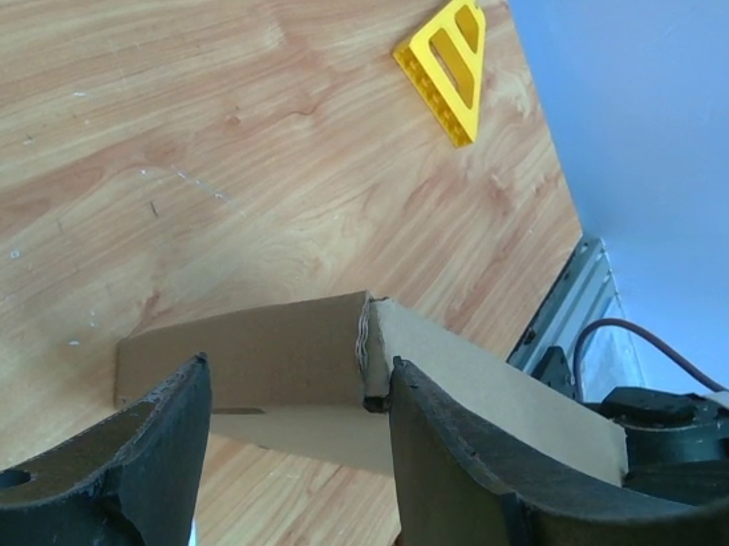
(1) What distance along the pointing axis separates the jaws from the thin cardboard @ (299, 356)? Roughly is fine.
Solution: 2 cm.
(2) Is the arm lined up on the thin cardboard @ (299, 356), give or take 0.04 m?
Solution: Yes.
